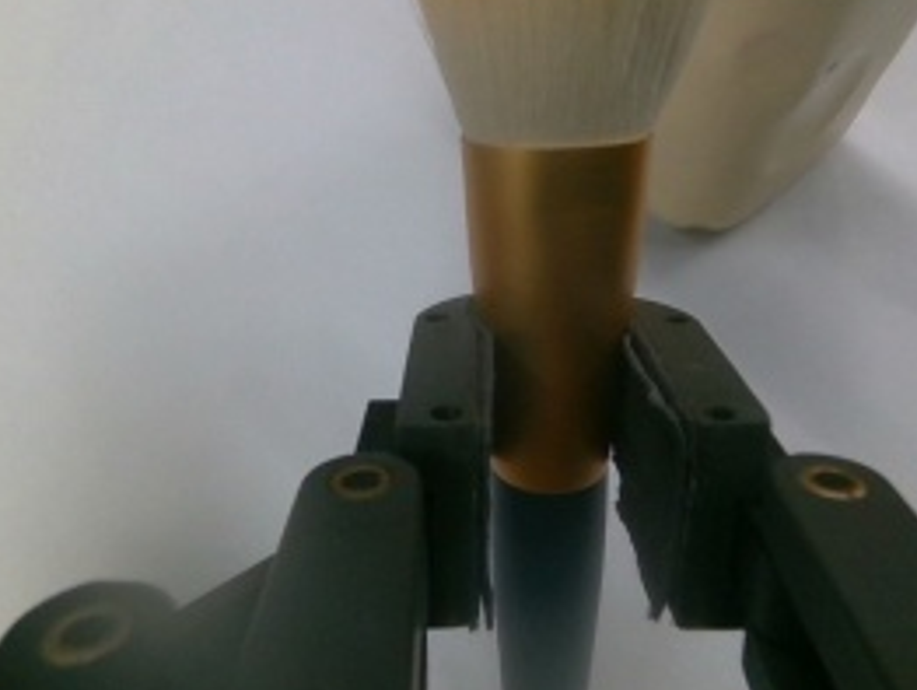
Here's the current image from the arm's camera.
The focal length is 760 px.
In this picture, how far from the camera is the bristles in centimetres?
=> 6.9 centimeters
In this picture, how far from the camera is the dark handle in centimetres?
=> 9.8 centimeters
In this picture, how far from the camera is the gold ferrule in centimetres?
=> 8.0 centimeters
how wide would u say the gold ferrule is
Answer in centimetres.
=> 1.6 centimeters
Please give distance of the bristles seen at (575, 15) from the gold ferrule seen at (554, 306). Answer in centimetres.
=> 2.8 centimeters
